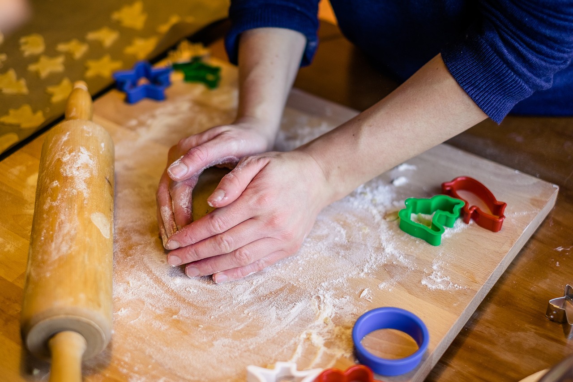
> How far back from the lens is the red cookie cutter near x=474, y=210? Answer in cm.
Around 81.6cm
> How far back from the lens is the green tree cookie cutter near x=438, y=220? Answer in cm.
Around 81.1cm
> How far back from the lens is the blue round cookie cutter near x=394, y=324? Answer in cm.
Around 71.0cm
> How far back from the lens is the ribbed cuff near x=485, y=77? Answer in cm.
Around 75.3cm
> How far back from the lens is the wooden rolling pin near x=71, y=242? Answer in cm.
Around 68.4cm
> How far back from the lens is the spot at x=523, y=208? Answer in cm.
Around 84.1cm
